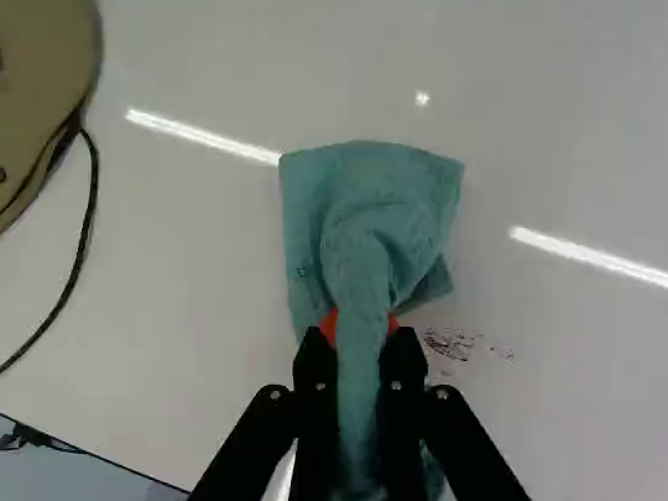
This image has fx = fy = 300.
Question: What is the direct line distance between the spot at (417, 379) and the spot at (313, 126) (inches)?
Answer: 8.0 inches.

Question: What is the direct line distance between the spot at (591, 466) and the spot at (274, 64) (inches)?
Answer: 14.9 inches.

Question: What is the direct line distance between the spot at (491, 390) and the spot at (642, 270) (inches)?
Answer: 5.6 inches.

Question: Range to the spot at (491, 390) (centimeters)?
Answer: 18.5 centimeters.

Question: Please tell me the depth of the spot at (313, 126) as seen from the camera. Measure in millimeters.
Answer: 243 millimeters.

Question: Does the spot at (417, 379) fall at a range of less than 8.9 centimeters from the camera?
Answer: Nope.

